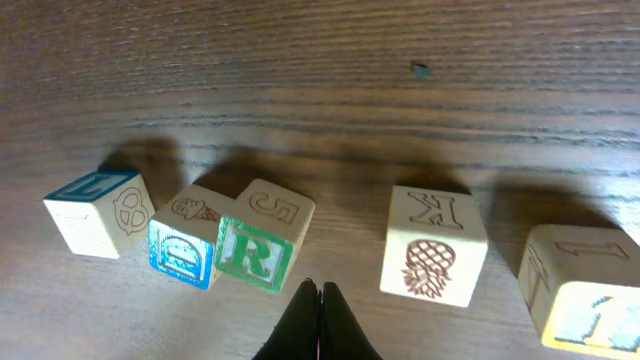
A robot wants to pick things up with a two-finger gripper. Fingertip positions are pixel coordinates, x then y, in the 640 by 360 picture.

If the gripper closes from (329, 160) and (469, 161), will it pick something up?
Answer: No

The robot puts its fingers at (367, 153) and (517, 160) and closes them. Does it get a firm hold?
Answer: No

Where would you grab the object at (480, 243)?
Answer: [[360, 219], [501, 237]]

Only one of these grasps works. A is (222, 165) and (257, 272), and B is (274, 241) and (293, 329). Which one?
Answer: A

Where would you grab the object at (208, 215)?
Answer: [[211, 172], [316, 265]]

